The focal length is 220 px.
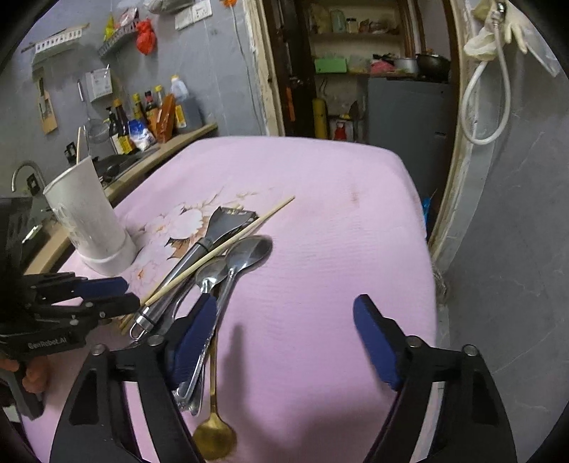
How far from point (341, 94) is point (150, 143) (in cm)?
162.3

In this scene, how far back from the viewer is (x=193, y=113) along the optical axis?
69.4 centimetres

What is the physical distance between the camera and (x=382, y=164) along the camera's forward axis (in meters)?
0.289

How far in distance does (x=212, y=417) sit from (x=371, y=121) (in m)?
1.145

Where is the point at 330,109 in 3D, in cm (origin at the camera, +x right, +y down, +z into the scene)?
(42.1, -113.3, 165.8)

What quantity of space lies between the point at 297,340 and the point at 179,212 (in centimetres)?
22.3

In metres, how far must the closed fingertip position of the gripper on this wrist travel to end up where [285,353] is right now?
0.035

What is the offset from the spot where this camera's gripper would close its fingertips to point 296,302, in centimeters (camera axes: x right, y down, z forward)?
(0.8, 0.8, 2.0)

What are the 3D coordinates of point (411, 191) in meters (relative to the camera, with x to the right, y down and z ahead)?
(0.180, -0.065, 0.262)

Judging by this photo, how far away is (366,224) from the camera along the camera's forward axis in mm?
195

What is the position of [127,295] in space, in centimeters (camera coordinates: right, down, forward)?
(-12.7, 4.7, 14.2)

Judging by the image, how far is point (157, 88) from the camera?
2.177ft

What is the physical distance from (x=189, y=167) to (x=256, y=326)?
344 mm

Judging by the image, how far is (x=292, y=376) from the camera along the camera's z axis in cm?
11.0

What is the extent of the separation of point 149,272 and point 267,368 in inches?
6.07

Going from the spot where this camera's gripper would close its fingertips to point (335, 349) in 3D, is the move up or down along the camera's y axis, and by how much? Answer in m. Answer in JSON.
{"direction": "down", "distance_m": 0.031}

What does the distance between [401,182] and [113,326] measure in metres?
0.366

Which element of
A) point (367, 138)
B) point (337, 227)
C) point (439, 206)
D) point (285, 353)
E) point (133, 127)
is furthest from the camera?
point (367, 138)

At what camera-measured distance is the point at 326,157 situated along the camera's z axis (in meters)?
0.322

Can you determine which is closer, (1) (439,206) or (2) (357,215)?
(2) (357,215)

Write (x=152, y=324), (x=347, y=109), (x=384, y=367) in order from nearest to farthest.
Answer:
(x=384, y=367) < (x=152, y=324) < (x=347, y=109)

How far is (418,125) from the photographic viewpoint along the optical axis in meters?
0.816

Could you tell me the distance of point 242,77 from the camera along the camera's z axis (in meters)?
0.618

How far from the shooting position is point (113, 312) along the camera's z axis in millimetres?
127

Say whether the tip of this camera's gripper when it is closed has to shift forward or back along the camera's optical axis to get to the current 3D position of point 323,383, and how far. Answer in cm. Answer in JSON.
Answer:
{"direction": "back", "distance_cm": 2.5}

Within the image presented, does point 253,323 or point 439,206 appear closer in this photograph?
point 253,323

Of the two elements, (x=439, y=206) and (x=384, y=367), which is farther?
(x=439, y=206)
